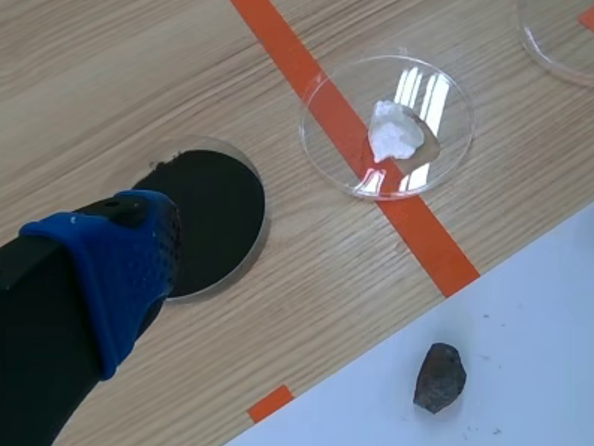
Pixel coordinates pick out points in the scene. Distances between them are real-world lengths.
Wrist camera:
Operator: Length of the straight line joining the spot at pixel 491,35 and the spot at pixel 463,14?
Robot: About 2.2 cm.
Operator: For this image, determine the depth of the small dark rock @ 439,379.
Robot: About 23.3 cm.
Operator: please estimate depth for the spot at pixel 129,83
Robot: About 35.1 cm.
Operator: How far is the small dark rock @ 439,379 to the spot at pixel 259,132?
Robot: About 16.3 cm.
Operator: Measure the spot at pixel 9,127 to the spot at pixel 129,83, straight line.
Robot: About 7.1 cm.
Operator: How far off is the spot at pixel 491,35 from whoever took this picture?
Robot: About 32.4 cm.
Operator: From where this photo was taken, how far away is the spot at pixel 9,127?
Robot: About 35.1 cm.
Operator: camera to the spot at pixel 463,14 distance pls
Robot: About 33.3 cm.
